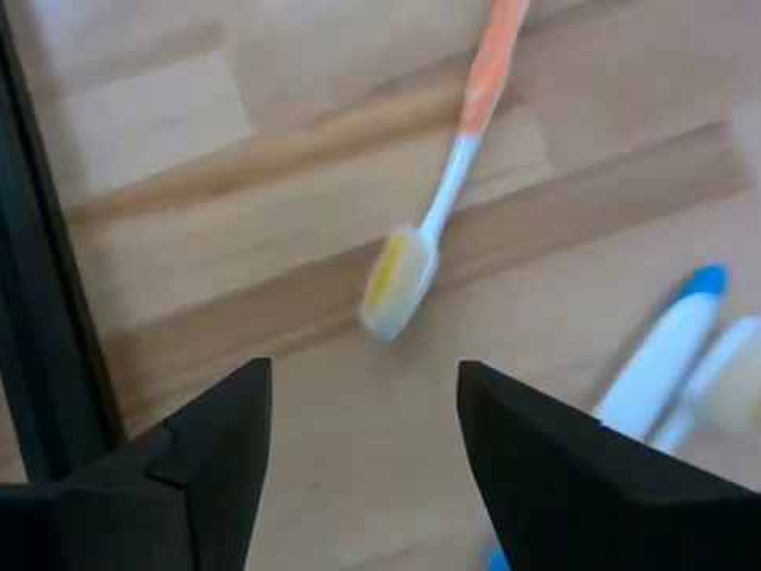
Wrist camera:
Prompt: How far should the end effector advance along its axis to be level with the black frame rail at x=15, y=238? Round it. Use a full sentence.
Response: The remaining forward travel before the fingers are even with the black frame rail at x=15, y=238 is 5 cm.

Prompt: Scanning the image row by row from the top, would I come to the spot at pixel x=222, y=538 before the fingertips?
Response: No.

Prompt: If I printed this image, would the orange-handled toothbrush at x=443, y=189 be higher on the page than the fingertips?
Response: Yes.

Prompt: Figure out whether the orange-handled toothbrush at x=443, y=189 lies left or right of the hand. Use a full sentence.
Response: To grasp the orange-handled toothbrush at x=443, y=189, the jaws have to slide right.

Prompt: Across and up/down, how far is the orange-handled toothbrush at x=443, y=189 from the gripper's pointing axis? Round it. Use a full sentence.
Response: The alignment correction needed for the orange-handled toothbrush at x=443, y=189 in the tool frame is 3 cm right and 3 cm up.

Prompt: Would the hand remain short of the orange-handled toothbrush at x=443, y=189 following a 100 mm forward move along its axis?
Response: no

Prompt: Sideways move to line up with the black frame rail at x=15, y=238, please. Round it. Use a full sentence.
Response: The TCP must translate sideways to align with the black frame rail at x=15, y=238, by 10 cm left.

